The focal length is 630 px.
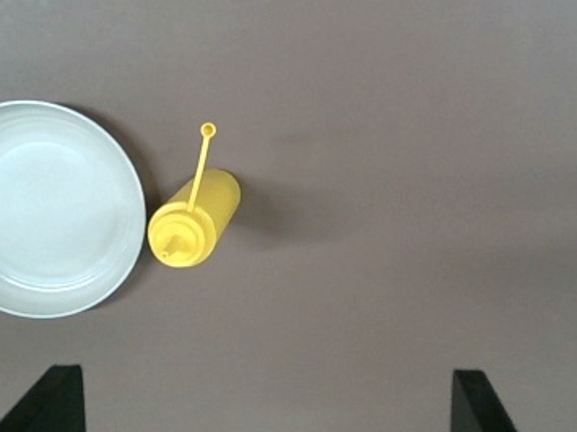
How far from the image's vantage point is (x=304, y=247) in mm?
585

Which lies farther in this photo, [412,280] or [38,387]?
[412,280]

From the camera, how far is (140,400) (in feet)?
2.077

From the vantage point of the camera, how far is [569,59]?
53.1cm

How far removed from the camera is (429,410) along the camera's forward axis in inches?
24.44

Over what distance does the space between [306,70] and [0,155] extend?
0.286 meters

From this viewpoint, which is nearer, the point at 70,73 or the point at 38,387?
the point at 38,387

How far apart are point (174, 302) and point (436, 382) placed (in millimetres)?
260

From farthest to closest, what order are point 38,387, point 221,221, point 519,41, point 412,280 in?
point 412,280, point 519,41, point 221,221, point 38,387

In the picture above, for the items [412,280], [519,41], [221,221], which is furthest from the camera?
[412,280]

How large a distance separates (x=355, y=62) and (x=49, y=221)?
0.314 m

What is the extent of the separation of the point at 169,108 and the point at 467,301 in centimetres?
32.6

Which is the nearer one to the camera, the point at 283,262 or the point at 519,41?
the point at 519,41

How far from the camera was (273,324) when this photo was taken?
1.987 ft

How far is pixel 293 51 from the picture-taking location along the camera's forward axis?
21.28 inches

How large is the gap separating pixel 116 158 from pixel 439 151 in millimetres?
288

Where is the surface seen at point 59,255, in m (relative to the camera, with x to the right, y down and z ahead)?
(-0.211, 0.036, 0.595)

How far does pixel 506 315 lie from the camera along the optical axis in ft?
1.945

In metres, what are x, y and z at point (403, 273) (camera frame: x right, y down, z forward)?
(0.107, 0.053, 0.586)

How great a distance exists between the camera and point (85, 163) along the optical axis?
0.572 meters

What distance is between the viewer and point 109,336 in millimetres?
618

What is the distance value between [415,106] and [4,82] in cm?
36.7

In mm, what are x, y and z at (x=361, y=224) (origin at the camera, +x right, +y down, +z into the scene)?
(67, 7, 576)
